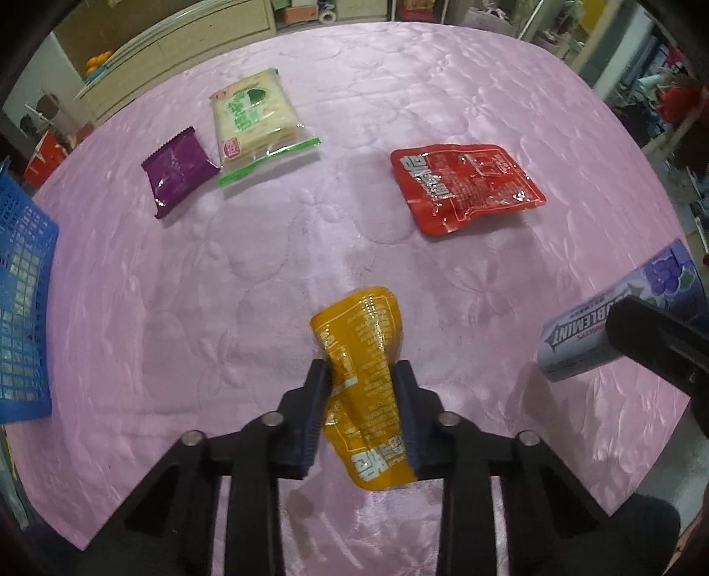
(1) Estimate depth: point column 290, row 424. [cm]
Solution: Roughly 7.3 cm.
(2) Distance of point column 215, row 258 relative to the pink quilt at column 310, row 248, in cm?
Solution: Roughly 6.9 cm.
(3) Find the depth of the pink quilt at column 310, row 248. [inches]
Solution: Roughly 6.5 in.
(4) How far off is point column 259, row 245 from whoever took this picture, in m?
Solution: Roughly 0.167 m.
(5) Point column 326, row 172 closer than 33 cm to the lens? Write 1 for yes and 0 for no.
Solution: 1
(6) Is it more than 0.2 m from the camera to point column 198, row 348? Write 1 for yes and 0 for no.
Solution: 0
